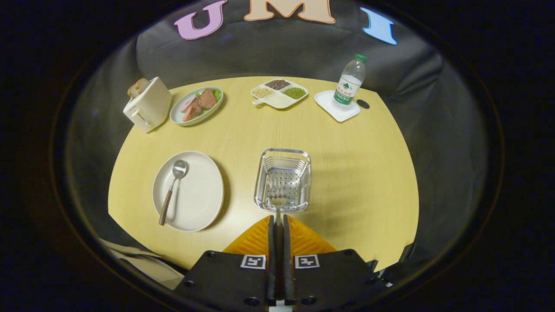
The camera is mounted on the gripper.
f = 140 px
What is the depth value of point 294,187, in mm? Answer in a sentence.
The depth is 284 mm.
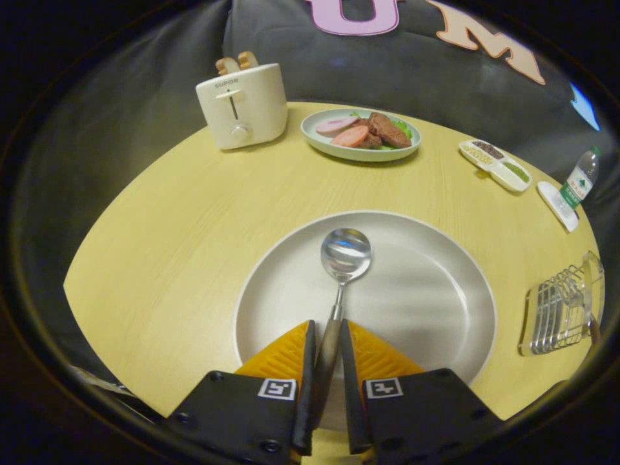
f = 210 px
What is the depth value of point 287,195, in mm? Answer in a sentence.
The depth is 266 mm.
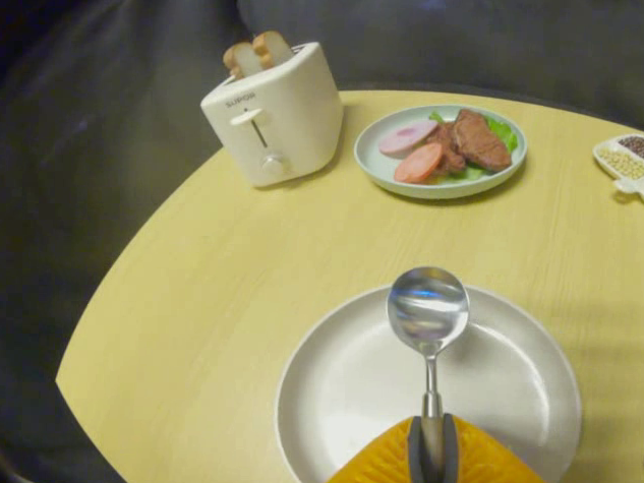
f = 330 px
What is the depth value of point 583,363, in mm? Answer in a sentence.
The depth is 173 mm.
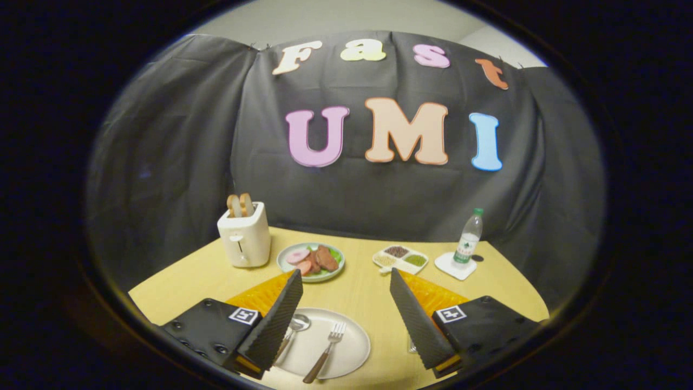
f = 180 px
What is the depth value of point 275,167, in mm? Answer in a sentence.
The depth is 767 mm.
